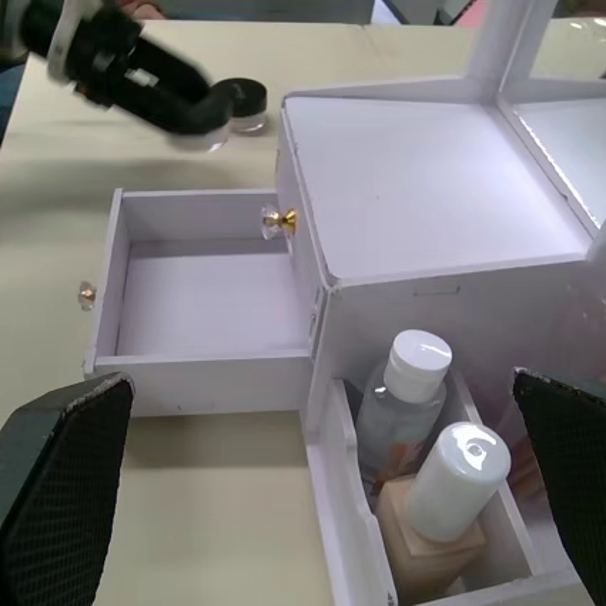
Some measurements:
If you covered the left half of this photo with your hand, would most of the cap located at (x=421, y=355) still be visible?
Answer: yes
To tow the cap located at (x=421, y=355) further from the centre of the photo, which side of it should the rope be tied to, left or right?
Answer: right
